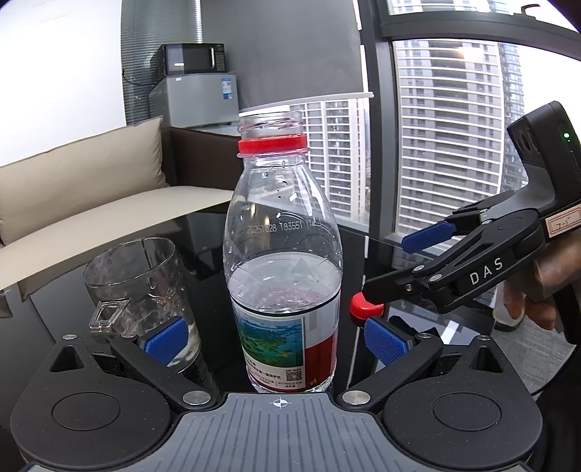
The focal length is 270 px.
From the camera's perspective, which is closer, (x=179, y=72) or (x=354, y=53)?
(x=354, y=53)

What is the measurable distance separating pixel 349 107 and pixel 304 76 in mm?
307

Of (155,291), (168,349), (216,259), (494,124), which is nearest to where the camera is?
(168,349)

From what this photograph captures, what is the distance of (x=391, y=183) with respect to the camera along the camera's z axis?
130.4 cm

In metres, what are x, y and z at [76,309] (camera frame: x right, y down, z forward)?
(-0.276, 0.075, 0.293)

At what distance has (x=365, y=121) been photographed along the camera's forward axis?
1188mm

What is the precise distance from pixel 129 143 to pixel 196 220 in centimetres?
91.4

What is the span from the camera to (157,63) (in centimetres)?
144.0

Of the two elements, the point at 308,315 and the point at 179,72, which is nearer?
the point at 308,315

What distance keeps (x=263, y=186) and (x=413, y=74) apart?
4.372 feet

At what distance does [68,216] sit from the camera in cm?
102.4

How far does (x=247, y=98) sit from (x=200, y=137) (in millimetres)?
772

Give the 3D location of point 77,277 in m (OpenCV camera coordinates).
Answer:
(-0.350, 0.040, 0.383)

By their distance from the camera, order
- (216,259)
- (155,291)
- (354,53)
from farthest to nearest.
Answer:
(354,53) > (216,259) > (155,291)

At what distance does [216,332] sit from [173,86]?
164.5 cm

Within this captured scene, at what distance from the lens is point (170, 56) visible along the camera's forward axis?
1.344 m

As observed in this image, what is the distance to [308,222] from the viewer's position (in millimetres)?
125

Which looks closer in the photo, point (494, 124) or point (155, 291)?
point (155, 291)

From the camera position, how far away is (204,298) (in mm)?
303

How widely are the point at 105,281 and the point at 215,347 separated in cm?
11.4

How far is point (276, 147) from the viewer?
11.8cm

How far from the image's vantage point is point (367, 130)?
3.971 feet

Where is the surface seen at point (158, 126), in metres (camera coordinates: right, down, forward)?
(-0.626, -0.658, 1.206)
